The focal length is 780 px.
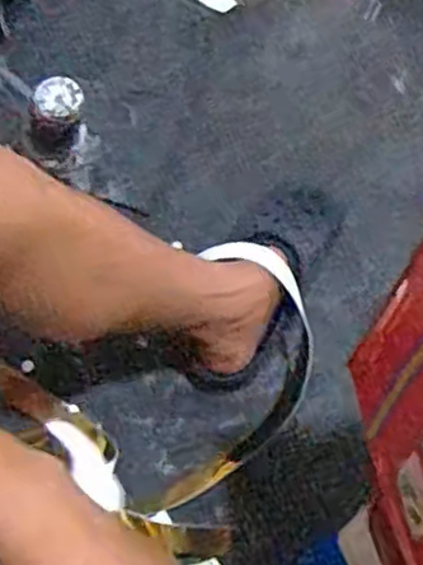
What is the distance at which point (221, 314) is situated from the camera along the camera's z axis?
71.9 centimetres

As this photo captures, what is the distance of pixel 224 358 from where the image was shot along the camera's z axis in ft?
2.494

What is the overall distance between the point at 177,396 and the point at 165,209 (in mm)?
251

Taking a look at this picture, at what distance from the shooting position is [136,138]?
3.065 feet

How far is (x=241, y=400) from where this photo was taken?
2.685 feet

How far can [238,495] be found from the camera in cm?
77.7

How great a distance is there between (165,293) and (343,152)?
42.2cm

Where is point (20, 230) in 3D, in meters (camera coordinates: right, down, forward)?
(-0.122, -0.033, 0.498)

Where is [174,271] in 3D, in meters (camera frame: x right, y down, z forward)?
(-0.031, -0.011, 0.658)

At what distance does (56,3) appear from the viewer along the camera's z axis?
94.1 centimetres

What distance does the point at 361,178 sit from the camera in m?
0.966

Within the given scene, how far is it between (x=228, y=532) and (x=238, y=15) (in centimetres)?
63.4

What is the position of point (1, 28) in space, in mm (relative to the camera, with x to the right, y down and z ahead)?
(-260, -311, 924)

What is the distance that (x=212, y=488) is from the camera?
777 mm

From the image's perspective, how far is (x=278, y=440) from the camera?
794mm

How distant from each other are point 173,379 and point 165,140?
1.010 feet

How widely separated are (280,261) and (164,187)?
215 millimetres
